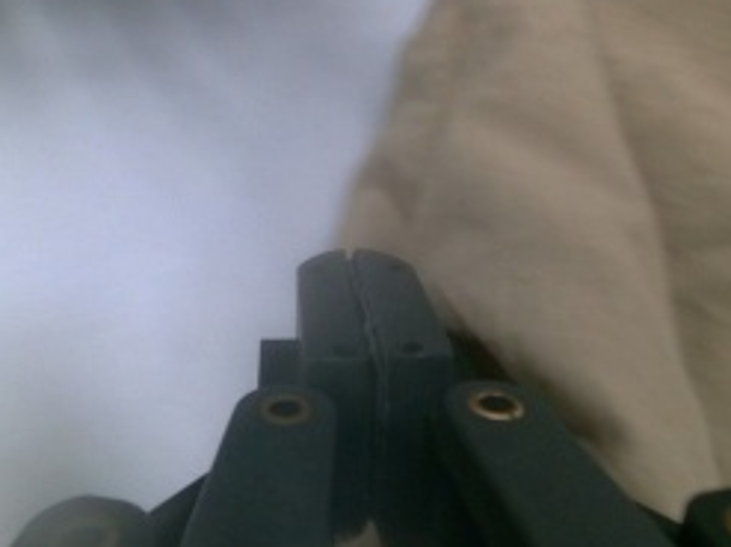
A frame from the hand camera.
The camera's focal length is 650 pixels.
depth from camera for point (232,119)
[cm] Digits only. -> 17.7
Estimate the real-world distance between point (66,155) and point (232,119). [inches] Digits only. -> 1.9
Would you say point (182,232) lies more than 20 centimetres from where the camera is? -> No.
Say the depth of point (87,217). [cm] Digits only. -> 16.0
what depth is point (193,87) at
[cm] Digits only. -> 18.5
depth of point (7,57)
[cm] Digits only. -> 19.4
